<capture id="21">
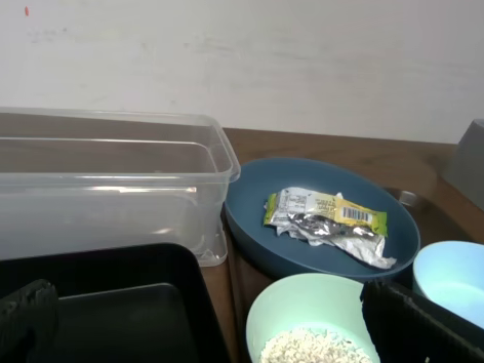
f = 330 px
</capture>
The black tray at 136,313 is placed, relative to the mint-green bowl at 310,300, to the left in this shot.
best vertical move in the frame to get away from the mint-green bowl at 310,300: up
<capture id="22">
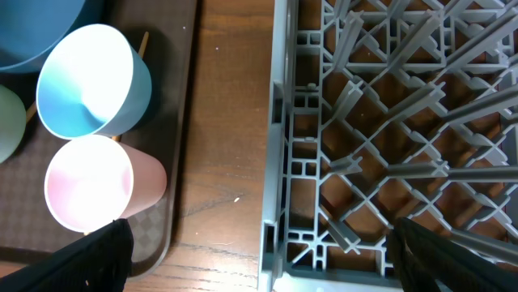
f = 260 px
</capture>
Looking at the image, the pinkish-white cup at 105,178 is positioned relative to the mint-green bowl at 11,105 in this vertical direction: down.
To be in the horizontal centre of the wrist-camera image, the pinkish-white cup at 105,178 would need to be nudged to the right.
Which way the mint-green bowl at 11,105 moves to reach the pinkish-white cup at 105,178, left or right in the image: right.
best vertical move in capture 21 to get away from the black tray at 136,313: up
